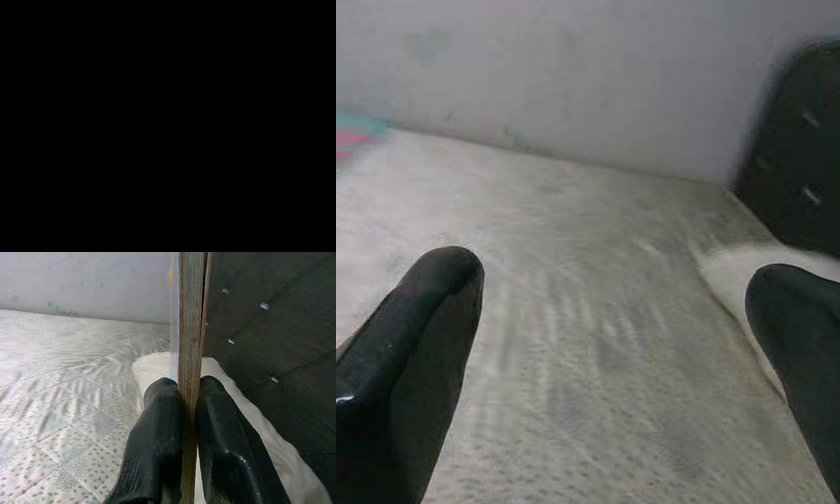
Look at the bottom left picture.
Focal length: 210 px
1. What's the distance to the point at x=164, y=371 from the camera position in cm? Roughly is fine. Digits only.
68
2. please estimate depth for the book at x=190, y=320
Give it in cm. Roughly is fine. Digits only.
8
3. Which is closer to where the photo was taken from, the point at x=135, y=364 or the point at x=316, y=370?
point at x=316, y=370
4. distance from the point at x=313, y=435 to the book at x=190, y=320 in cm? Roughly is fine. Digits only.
63
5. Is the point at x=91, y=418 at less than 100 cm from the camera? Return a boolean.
True
